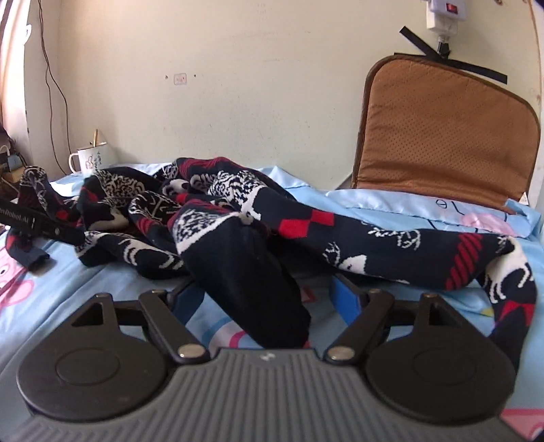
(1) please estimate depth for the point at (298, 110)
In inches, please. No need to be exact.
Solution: 17 inches
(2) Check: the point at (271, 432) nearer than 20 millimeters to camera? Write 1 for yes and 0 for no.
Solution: 0
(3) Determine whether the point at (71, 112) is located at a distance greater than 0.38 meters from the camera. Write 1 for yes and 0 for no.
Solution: 1
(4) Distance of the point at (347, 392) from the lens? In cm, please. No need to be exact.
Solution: 4 centimeters
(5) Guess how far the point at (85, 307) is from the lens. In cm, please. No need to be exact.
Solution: 7 centimeters
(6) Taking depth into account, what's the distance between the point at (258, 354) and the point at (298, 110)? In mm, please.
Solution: 440 millimeters
